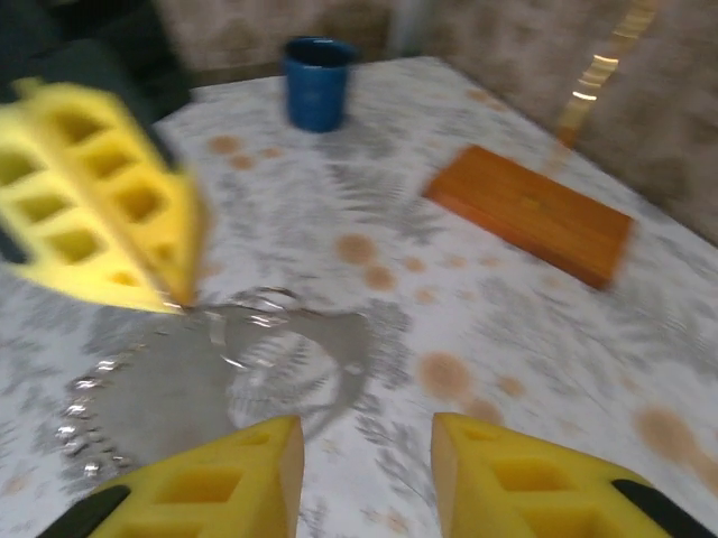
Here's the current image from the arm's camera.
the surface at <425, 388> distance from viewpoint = 32.9 centimeters
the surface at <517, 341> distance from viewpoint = 37.0 centimeters
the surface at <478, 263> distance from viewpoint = 42.7 centimeters
